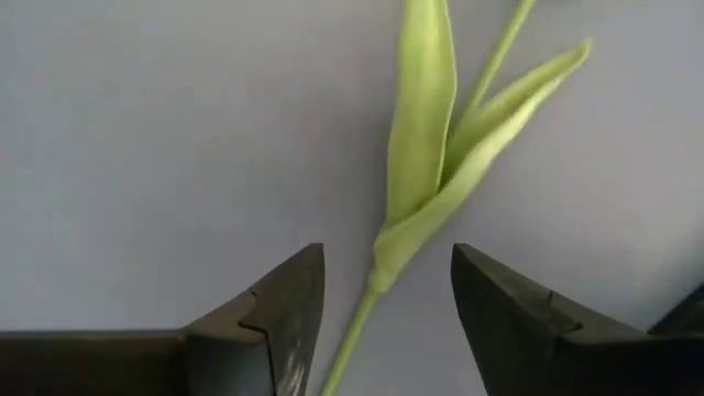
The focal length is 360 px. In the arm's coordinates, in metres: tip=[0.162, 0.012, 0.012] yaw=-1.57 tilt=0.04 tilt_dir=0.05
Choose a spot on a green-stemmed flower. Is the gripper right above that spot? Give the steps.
Green-stemmed flower: at (424, 187)
Where the gripper would land: (386, 235)
Gap right in the image ≈ 0.013 m
Gap up in the image ≈ 0.018 m
Image right, in the arm's axes = (cos(yaw), sin(yaw)) = (cos(-1.57), sin(-1.57)) = (0.001, -1.000)
Image up, in the arm's axes = (-sin(yaw), cos(yaw)) = (1.000, 0.001)
Move = gap right × image right + gap up × image up = 0.013 × (0.001, -1.000) + 0.018 × (1.000, 0.001) = (0.018, -0.013) m
New position = tip + move = (0.162, 0.012) + (0.018, -0.013) = (0.180, -0.001) m
Length of the move = √(0.018² + (-0.013)²) = 0.022 m
Lined up (within 0.02 m)? 0.022 ≥ 0.02, so no
